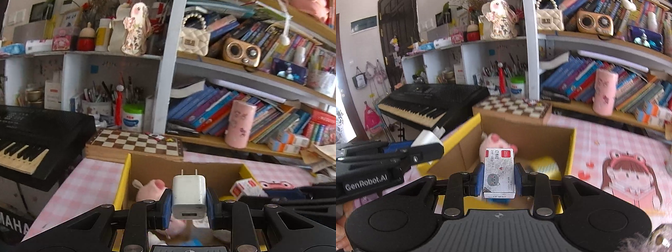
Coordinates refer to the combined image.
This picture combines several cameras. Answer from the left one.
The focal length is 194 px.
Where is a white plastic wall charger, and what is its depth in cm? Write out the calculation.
Pixel: (189, 195)
Edge pixels: (172, 195), (206, 194)
Size in the image = sqrt((206 - 172)^2 + (195 - 194)^2) = 34 px
Real size: about 2.2 cm
Distance = focal length * real size / size in the image = 194 * 2.2 / 34 = 12.6 cm
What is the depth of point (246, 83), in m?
0.750
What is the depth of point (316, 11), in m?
0.464
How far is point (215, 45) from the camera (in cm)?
60.4
